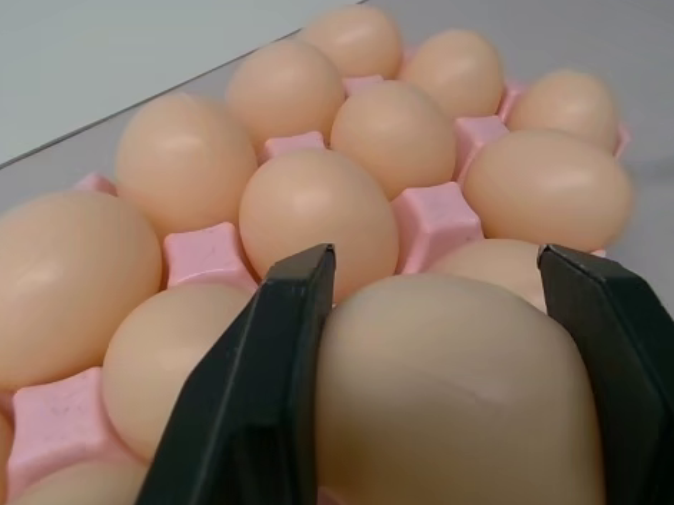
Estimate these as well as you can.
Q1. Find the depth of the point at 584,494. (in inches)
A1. Approximately 2.8 inches

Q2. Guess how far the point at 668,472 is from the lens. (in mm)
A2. Approximately 61 millimeters

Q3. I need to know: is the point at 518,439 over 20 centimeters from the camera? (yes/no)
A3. No

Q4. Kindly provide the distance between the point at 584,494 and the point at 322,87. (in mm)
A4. Approximately 143 millimeters

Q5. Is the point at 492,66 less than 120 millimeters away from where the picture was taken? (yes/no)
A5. No

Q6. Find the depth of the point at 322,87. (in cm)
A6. Approximately 18.0 centimeters

